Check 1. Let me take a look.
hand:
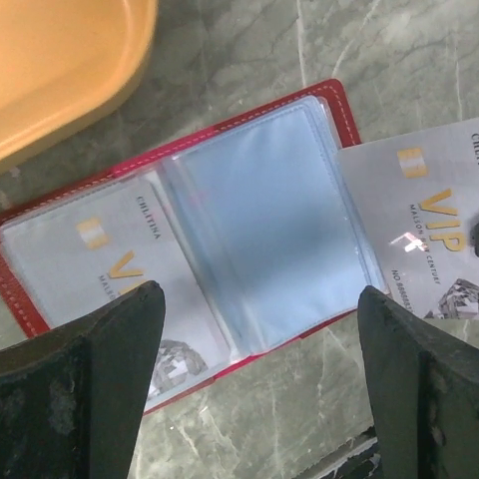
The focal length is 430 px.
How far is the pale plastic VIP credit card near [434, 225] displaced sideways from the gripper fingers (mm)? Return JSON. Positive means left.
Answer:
{"left_mm": -63}
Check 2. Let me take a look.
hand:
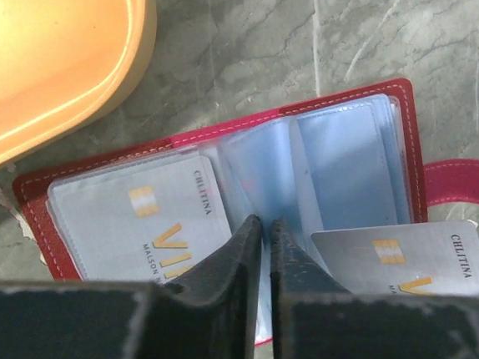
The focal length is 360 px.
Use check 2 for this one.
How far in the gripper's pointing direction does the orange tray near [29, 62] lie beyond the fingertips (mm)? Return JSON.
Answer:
{"answer_mm": 25}
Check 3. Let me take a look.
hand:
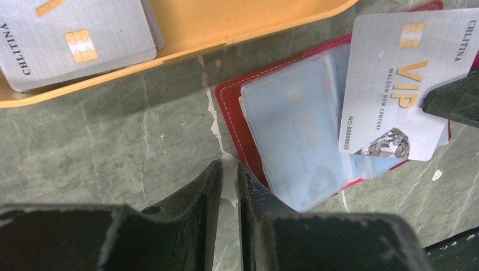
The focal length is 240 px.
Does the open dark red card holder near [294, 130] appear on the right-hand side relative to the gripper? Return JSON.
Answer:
{"answer": true}
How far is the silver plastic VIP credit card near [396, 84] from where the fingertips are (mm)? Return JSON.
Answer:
{"answer_mm": 104}
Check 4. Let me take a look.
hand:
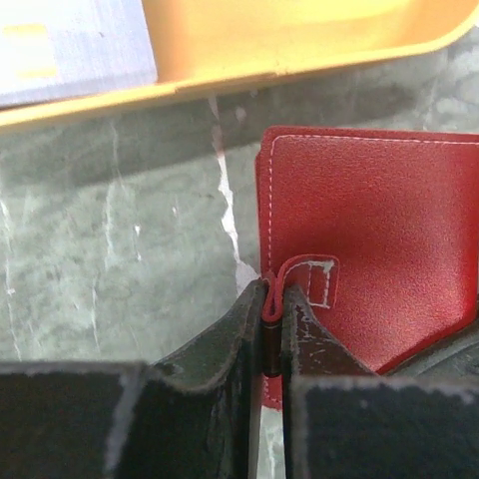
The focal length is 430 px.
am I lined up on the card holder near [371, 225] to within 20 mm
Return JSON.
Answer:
{"answer": false}
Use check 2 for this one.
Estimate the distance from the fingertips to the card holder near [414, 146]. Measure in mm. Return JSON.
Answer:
{"answer_mm": 74}
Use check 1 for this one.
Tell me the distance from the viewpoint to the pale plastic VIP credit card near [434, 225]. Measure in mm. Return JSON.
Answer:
{"answer_mm": 157}
